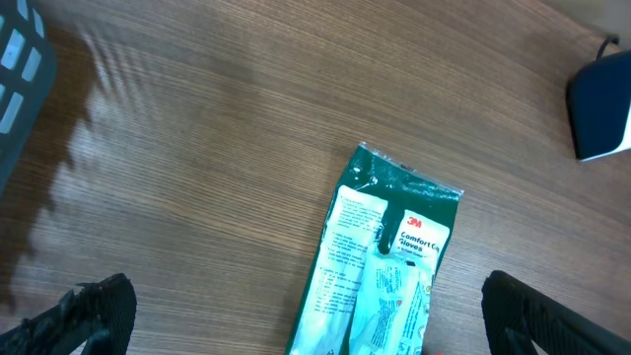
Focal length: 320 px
(1) How far must you still advance to be level with the package near x=392, y=207?
a: 20.0 cm
b: 43.9 cm
Solution: a
(2) Relative to the TCP, is the package near x=392, y=207 off to the right?
a: Yes
b: No
Solution: a
